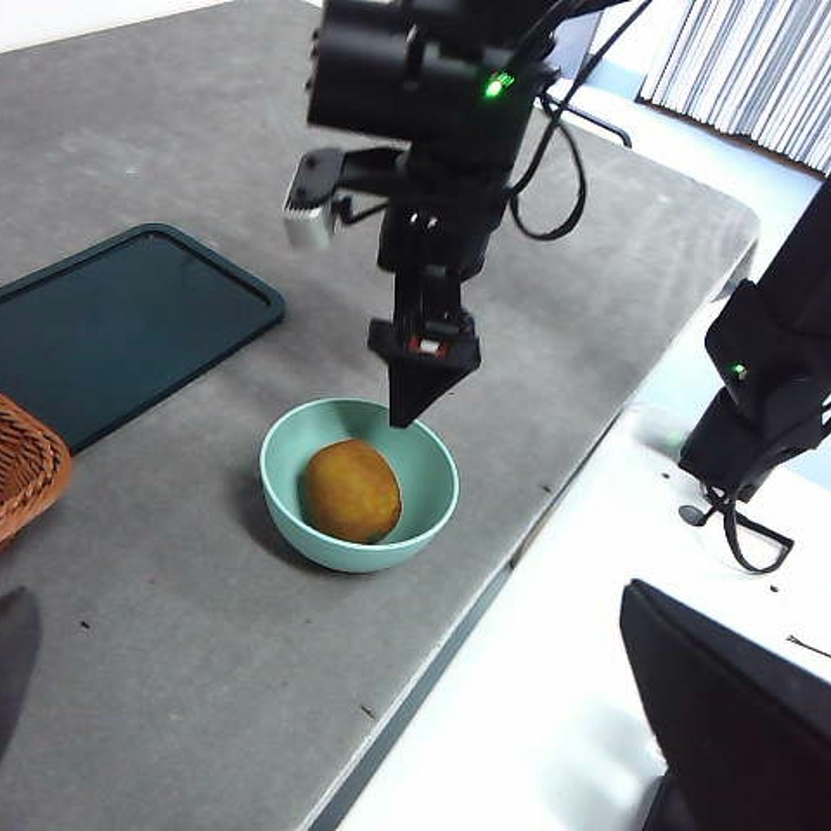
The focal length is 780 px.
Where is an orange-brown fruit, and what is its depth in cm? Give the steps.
Position in the image: (352, 489)
Edges: (302, 491), (399, 491)
Apparent size = 399 − 302 = 97 px
Physical size ≈ 5.9 cm
Depth = focal length × physical size ÷ apparent size = 780 × 5.9 ÷ 97 = 47.4 cm
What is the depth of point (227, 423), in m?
0.549
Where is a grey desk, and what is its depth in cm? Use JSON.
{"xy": [28, 156], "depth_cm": 75.0}
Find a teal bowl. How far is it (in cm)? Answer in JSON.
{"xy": [286, 513], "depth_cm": 44.0}
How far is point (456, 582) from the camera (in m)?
0.487
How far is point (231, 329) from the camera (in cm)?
61.7
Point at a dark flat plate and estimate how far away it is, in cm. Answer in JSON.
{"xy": [104, 331], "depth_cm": 59.1}
